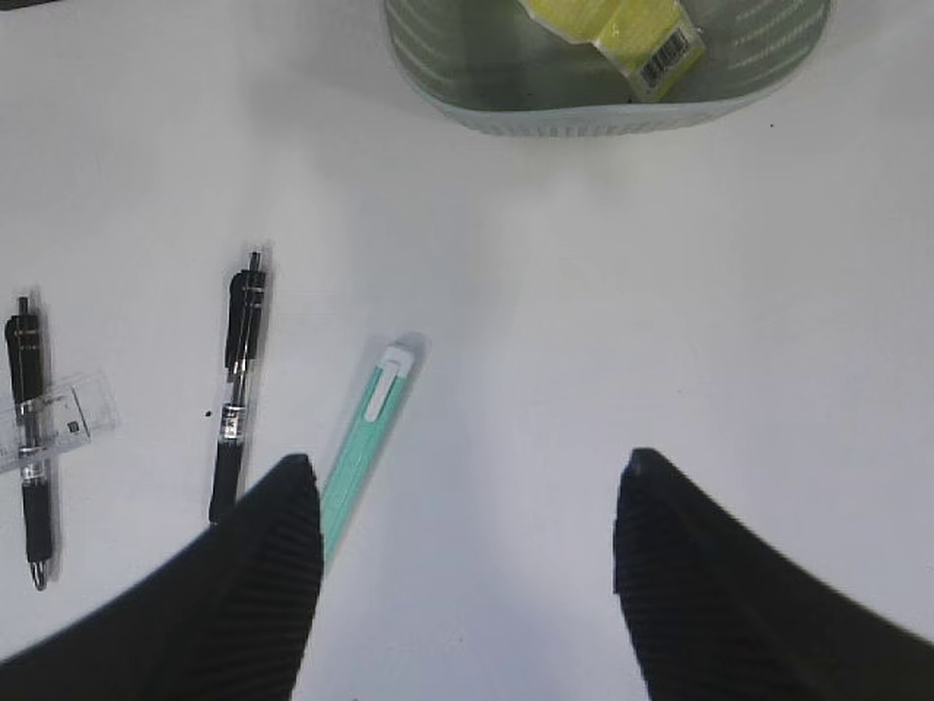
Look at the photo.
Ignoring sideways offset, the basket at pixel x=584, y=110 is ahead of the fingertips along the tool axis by 5.3 inches.
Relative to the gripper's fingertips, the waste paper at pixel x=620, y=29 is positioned 2.8 inches to the right, 2.4 inches up and 8.8 inches forward.
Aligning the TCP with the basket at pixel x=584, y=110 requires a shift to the right.
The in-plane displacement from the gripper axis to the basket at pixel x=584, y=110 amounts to 1.6 inches to the right and 1.6 inches up.
